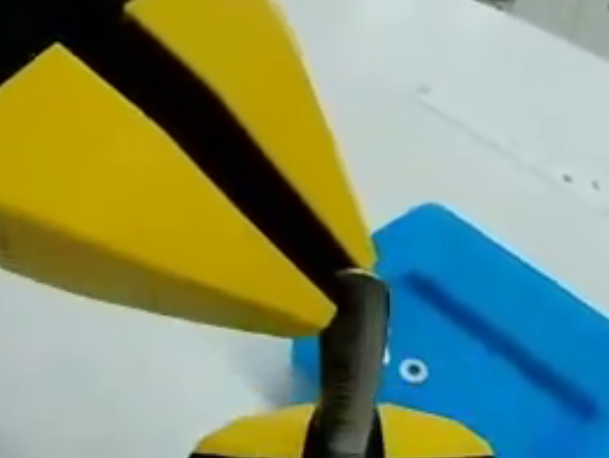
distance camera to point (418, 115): 0.499 m
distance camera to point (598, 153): 0.495 m
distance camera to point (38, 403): 0.216 m
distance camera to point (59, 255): 0.045 m
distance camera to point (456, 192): 0.401 m
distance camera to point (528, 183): 0.427 m
